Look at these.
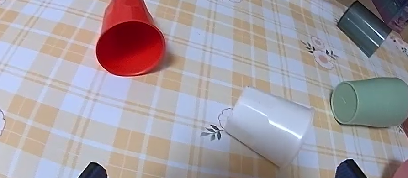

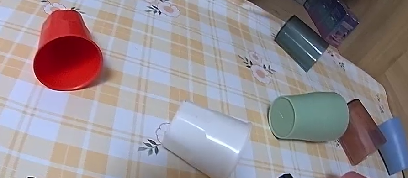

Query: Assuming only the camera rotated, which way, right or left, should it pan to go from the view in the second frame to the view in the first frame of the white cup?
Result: Left
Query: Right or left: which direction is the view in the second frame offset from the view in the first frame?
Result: Right
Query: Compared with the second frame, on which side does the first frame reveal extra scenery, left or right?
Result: Left
